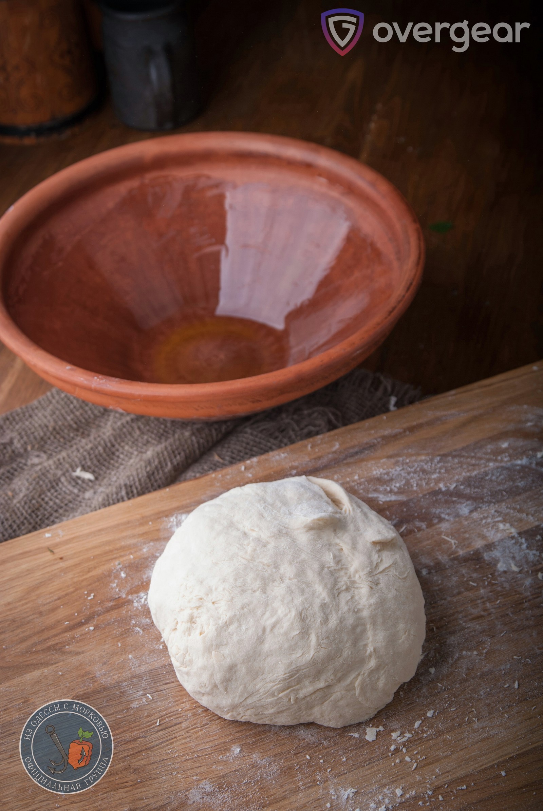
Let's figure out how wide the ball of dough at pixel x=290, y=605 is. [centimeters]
~17.5cm
